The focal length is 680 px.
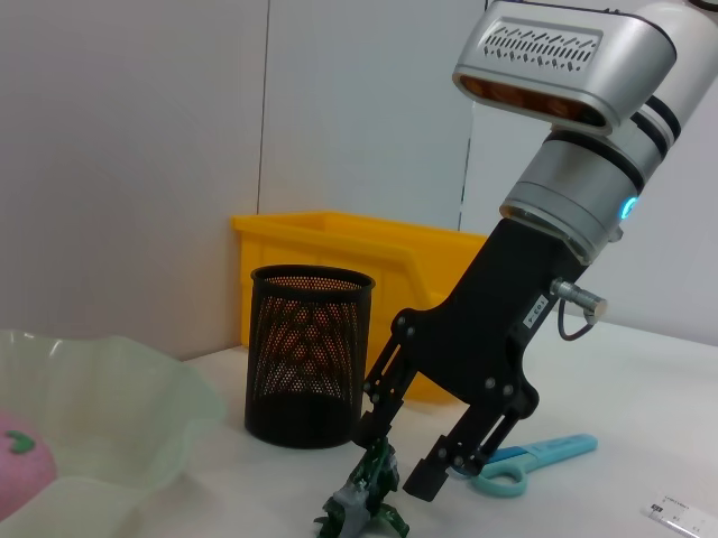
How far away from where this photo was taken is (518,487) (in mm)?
401

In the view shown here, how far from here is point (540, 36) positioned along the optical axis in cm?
28.9

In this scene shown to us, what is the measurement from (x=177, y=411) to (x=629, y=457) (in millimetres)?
302

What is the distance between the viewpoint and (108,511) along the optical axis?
0.283m

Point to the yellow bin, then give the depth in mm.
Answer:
[338,250], 534 mm

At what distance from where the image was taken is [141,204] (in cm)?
52.0

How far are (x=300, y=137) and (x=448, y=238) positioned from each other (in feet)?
0.566

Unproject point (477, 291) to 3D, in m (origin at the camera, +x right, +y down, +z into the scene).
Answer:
(0.062, 0.010, 0.335)

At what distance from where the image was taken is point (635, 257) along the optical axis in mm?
843

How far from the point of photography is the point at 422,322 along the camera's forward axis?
345 mm

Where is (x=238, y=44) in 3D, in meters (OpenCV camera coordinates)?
(-0.094, -0.189, 0.572)

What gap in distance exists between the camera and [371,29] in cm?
71.6

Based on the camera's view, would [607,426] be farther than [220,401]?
Yes

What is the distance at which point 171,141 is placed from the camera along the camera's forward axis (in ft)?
1.748

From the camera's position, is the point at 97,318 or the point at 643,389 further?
the point at 643,389

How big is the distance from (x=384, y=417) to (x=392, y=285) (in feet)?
0.526

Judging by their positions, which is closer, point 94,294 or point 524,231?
point 524,231

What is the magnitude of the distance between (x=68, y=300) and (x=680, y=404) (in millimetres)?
496
